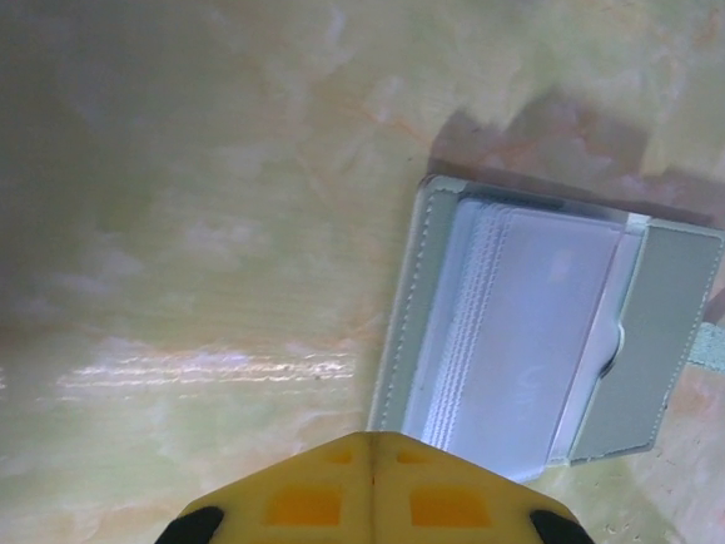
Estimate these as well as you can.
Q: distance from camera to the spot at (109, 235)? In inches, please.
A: 4 in
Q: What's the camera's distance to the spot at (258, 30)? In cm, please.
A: 10 cm
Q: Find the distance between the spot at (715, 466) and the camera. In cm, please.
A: 29 cm
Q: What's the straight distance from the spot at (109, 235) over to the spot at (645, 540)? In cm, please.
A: 32 cm
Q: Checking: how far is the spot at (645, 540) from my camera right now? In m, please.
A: 0.28 m
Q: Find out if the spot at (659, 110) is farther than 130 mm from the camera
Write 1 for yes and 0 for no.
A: 1
